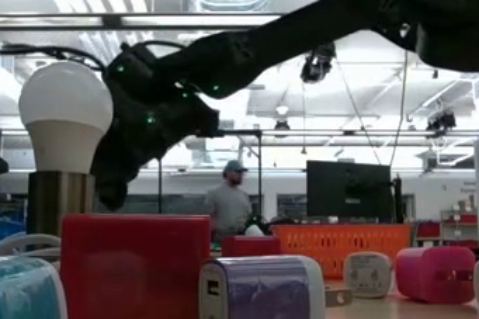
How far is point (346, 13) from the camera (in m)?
0.481
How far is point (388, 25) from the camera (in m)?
0.506
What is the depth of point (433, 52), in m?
0.469
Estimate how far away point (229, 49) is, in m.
0.509
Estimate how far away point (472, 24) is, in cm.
42.5
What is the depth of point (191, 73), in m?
0.527
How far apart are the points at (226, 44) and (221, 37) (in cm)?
1.1
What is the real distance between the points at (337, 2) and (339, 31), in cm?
3.1
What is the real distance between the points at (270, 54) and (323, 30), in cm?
6.1
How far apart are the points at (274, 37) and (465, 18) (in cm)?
18.5
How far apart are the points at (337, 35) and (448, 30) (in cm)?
11.7
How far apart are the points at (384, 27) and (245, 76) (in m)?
0.161
